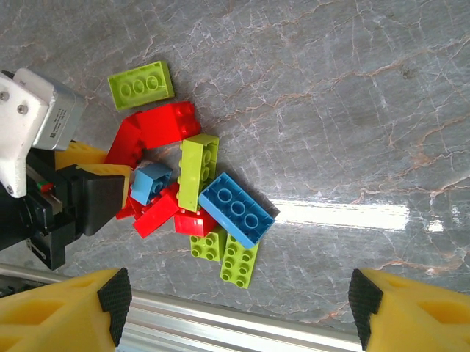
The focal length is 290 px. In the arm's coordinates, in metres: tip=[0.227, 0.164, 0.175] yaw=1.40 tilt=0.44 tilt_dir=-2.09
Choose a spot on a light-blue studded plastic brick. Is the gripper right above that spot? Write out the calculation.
Light-blue studded plastic brick: at (229, 204)
Spot straight below the gripper: (318, 161)
Offset right in the image ≈ -0.069 m
Offset up in the image ≈ -0.041 m
Image right, in the arm's axes = (cos(yaw), sin(yaw)) = (cos(1.40), sin(1.40)) = (0.170, 0.985)
Image up, in the arm's axes = (-sin(yaw), cos(yaw)) = (-0.985, 0.170)
Move = offset right × image right + offset up × image up = -0.069 × (0.170, 0.985) + (-0.041) × (-0.985, 0.170) = (0.029, -0.075) m
Target = tip + move = (0.227, 0.164) + (0.029, -0.075) = (0.256, 0.089) m
Length of the move = √(0.029² + (-0.075)²) = 0.080 m
Lined up (within 0.02 m)? 0.080 ≥ 0.02, so no
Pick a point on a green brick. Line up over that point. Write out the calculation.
Green brick: at (144, 84)
Spot straight below the gripper: (318, 161)
Offset right in the image ≈ -0.157 m
Offset up in the image ≈ 0.061 m
Image right, in the arm's axes = (cos(yaw), sin(yaw)) = (cos(1.40), sin(1.40)) = (0.170, 0.985)
Image up, in the arm's axes = (-sin(yaw), cos(yaw)) = (-0.985, 0.170)
Move = offset right × image right + offset up × image up = -0.157 × (0.170, 0.985) + 0.061 × (-0.985, 0.170) = (-0.087, -0.144) m
Target = tip + move = (0.227, 0.164) + (-0.087, -0.144) = (0.140, 0.020) m
Length of the move = √((-0.087)² + (-0.144)²) = 0.168 m
Already lined up (within 0.02 m)? 0.168 ≥ 0.02, so no
